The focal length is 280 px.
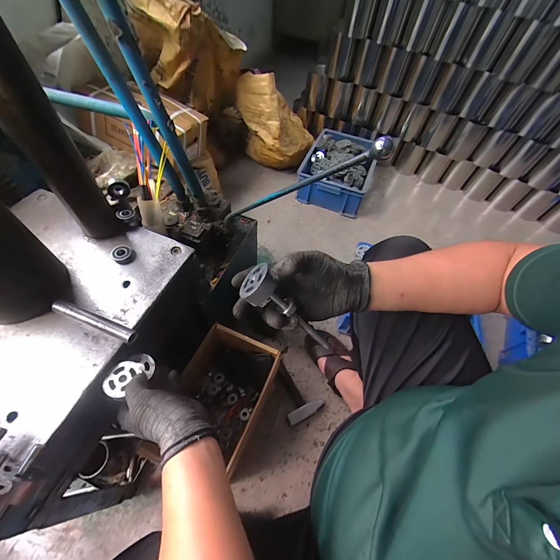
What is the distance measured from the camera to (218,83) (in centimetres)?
104.6

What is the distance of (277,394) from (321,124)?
1403mm

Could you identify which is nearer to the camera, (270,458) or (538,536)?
(538,536)

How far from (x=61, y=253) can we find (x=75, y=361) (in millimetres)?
215

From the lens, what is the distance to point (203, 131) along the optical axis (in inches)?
40.81

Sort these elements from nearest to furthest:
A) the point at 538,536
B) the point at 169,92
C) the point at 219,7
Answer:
the point at 538,536
the point at 169,92
the point at 219,7

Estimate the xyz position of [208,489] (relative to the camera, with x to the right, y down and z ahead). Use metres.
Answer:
(-0.075, 0.221, 0.291)

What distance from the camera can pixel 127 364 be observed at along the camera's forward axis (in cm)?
42.1

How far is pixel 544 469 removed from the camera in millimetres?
193

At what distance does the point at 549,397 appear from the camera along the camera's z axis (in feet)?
0.687

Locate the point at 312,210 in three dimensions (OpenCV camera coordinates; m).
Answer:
(0.154, -0.326, 1.294)

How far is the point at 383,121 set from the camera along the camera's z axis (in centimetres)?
144.6

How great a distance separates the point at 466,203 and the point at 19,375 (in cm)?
178.4

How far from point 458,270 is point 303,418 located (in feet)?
1.930

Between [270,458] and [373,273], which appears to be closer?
[373,273]

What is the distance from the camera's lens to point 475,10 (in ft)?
3.381

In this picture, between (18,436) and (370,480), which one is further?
(18,436)

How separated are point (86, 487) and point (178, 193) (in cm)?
73.3

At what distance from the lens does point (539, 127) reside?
3.756 feet

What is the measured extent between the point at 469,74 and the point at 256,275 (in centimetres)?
142.4

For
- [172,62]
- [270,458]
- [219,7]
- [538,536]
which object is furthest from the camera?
[219,7]

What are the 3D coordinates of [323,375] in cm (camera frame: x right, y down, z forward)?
(13.4, 29.8, 85.8)

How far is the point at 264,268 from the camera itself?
34.0cm
